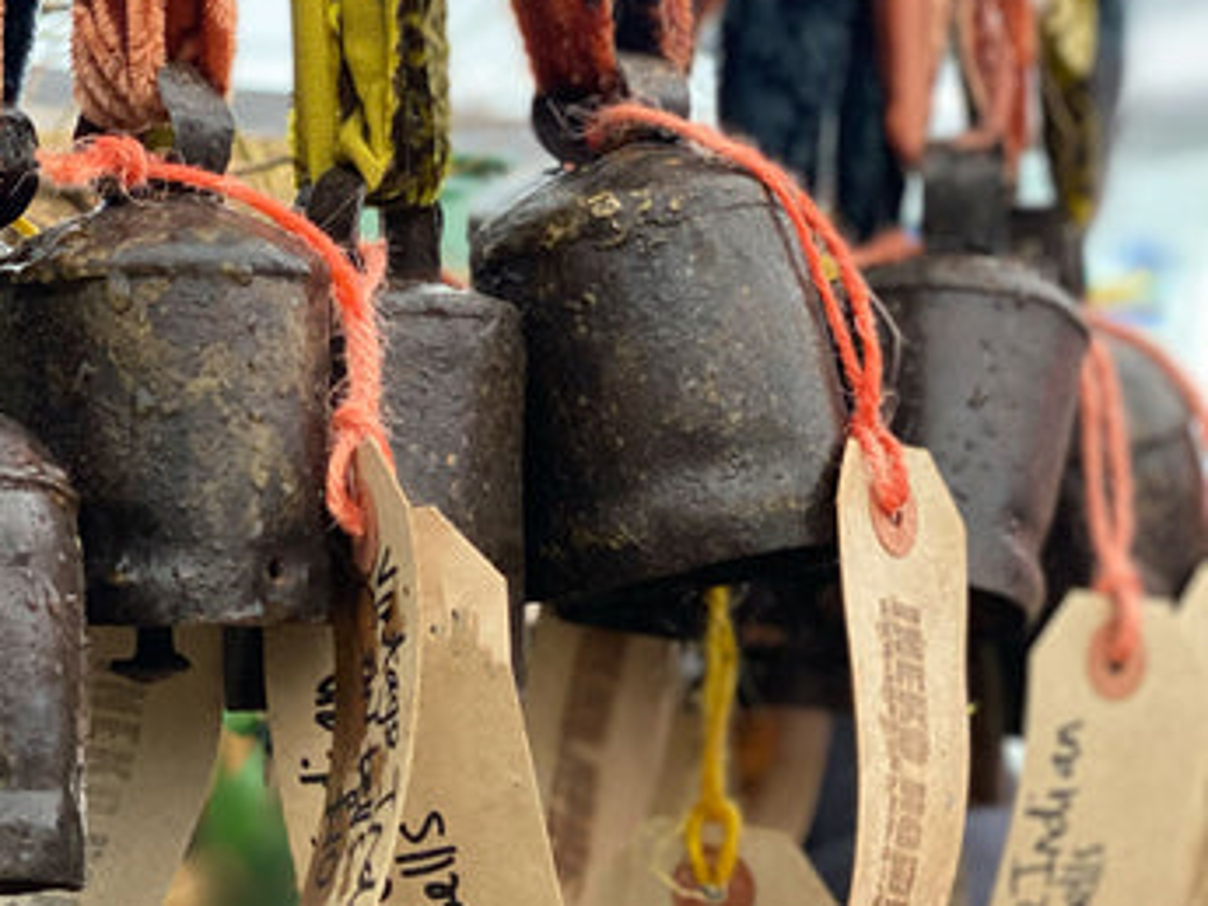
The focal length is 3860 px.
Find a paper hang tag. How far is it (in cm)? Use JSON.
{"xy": [901, 718], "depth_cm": 74.2}
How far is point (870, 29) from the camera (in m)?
1.000
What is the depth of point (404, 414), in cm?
74.4
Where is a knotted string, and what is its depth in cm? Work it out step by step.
Pixel: (817, 264)
Edges: (639, 103), (908, 501)
Apparent size = √((908 − 639)² + (501 − 103)²) = 480 px
Real size ≈ 9.7 cm
Depth = focal length × real size / apparent size = 3860 × 9.7 / 480 = 78.0 cm
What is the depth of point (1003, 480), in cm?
86.4
